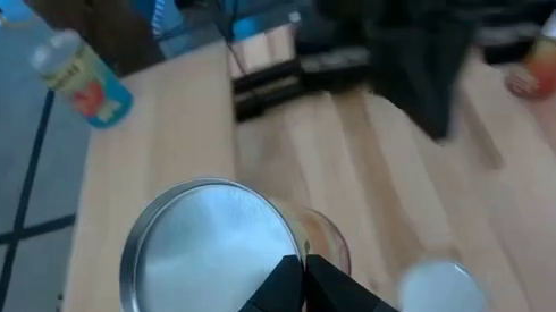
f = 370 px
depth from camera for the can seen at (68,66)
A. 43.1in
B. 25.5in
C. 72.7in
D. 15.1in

D. 15.1in

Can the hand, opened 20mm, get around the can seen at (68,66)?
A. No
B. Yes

A. No

